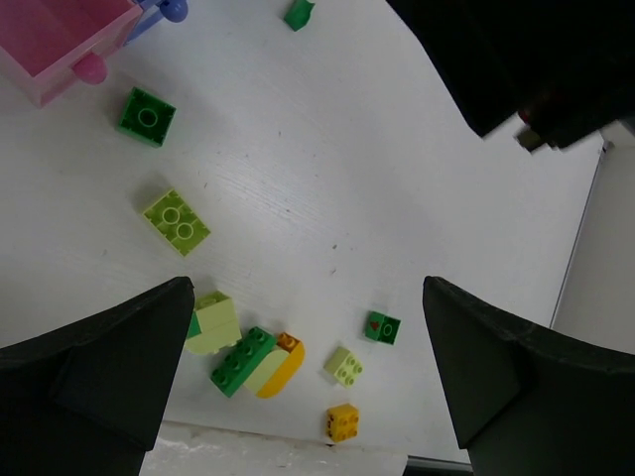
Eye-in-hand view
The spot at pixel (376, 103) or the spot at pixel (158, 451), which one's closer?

spot at pixel (158, 451)

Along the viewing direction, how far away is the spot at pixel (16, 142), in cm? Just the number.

25.3

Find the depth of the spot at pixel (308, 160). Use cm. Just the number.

38.7

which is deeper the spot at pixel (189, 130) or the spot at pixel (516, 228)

spot at pixel (516, 228)

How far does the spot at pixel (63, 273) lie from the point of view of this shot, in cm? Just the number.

27.7

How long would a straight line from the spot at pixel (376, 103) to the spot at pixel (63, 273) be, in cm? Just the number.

34.1

